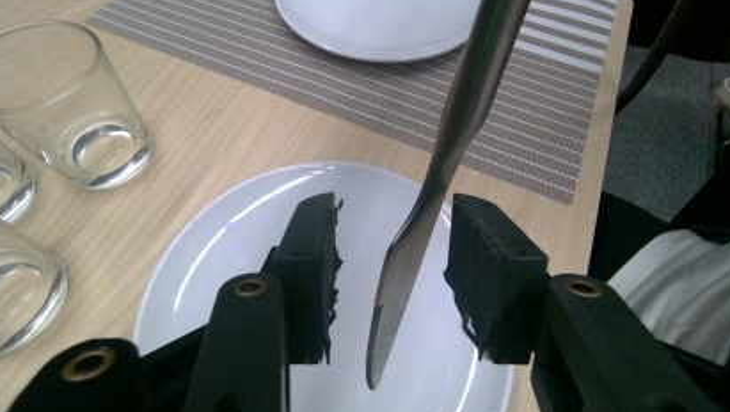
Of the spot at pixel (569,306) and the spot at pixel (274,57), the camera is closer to the spot at pixel (569,306).
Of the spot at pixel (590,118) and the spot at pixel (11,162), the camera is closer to the spot at pixel (11,162).
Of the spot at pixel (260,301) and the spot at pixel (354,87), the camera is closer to the spot at pixel (260,301).
